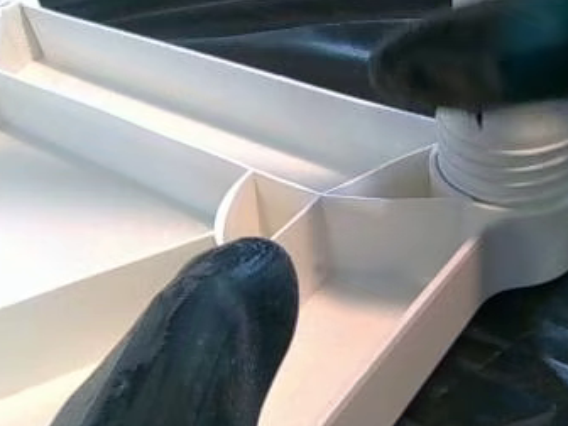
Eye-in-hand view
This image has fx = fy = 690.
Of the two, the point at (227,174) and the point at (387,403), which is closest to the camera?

the point at (387,403)

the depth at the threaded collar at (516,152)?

193 mm

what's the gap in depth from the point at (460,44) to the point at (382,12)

202 mm

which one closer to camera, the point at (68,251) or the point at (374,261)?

the point at (374,261)

